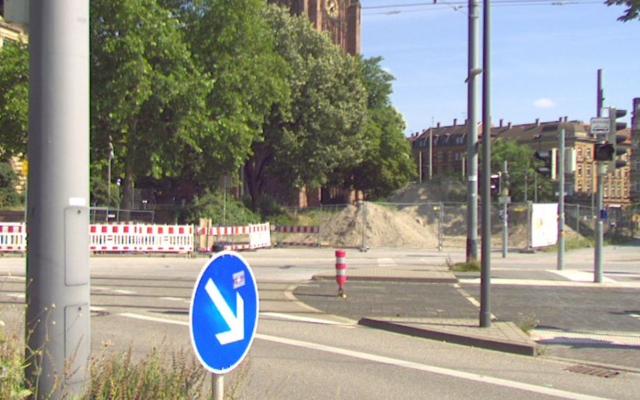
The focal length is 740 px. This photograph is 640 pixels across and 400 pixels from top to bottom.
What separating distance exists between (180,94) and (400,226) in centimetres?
1295

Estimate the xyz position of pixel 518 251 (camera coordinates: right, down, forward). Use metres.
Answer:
(8.24, 2.14, 32.90)

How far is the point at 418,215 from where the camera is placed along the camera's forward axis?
44.1m

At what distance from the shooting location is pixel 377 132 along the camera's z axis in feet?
238

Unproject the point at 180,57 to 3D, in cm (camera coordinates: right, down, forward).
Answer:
(-730, -725, 3794)

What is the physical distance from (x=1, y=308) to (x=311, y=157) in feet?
129

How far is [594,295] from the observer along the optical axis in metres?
15.0

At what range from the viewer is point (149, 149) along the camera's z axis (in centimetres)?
4741

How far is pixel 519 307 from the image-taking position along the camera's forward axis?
12569 millimetres

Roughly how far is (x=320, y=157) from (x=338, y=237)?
41.7 feet

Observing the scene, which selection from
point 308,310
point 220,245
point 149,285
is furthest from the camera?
point 149,285

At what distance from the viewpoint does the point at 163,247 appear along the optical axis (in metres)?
30.5

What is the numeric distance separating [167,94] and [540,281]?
82.8 ft

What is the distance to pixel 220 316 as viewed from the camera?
10.7 meters

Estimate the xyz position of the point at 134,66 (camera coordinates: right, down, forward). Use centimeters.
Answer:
(-904, -634, 3504)

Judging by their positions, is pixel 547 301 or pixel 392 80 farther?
pixel 392 80

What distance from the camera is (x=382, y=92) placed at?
258 ft

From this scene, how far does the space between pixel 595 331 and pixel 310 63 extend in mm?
40031

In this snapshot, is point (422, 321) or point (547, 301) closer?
point (422, 321)

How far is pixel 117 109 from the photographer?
36141 millimetres

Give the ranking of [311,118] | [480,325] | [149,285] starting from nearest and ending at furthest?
[480,325]
[149,285]
[311,118]

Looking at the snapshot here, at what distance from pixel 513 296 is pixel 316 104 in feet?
121

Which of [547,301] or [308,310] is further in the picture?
[547,301]
